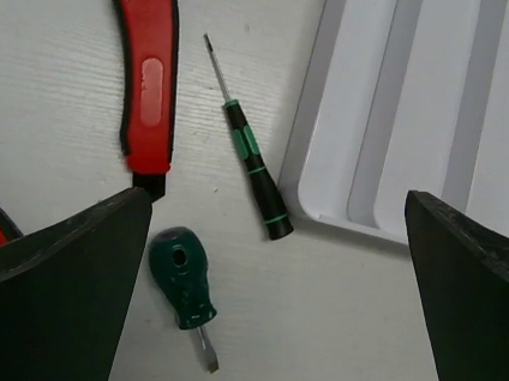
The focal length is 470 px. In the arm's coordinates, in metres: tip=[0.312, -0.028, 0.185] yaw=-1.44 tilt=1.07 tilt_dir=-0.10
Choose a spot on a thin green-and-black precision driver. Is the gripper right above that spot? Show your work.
Thin green-and-black precision driver: pixel (265, 191)
Going straight down, the gripper lands at: (183, 208)
Gap right in the image ≈ 0.052 m
Gap up in the image ≈ 0.011 m
Image right, in the arm's axes = (cos(yaw), sin(yaw)) = (cos(-1.44), sin(-1.44)) = (0.130, -0.991)
Image up, in the arm's axes = (-sin(yaw), cos(yaw)) = (0.991, 0.130)
Move = gap right · image right + gap up · image up = 0.052 · (0.130, -0.991) + 0.011 · (0.991, 0.130) = (0.018, -0.050) m
Goal = tip + move = (0.312, -0.028) + (0.018, -0.050) = (0.330, -0.078) m
Length of the move = √(0.018² + (-0.050)²) = 0.053 m
Lined up (within 0.02 m)? 0.053 ≥ 0.02, so no
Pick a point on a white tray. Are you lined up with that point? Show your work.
White tray: pixel (478, 78)
Going straight down, the gripper lands at: (183, 208)
Gap right in the image ≈ 0.237 m
Gap up in the image ≈ 0.110 m
Image right, in the arm's axes = (cos(yaw), sin(yaw)) = (cos(-1.44), sin(-1.44)) = (0.130, -0.991)
Image up, in the arm's axes = (-sin(yaw), cos(yaw)) = (0.991, 0.130)
Move = gap right · image right + gap up · image up = 0.237 · (0.130, -0.991) + 0.110 · (0.991, 0.130) = (0.140, -0.221) m
Goal = tip + move = (0.312, -0.028) + (0.140, -0.221) = (0.452, -0.249) m
Length of the move = √(0.140² + (-0.221)²) = 0.262 m
Lined up (within 0.02 m)? 0.262 ≥ 0.02, so no
